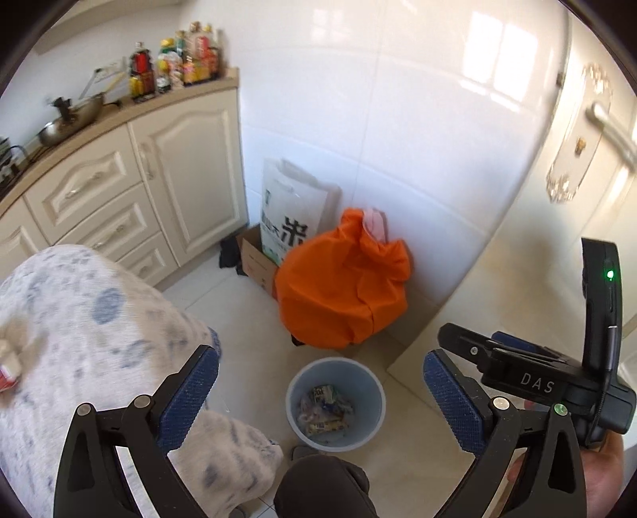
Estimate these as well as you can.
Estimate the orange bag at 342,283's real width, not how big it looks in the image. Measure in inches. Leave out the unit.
14.9
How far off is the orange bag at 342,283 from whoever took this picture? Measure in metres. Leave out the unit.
0.637
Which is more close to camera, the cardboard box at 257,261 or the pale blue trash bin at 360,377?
pale blue trash bin
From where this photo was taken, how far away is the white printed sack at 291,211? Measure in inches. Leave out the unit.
27.5
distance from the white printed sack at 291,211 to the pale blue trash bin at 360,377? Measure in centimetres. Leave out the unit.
49.8
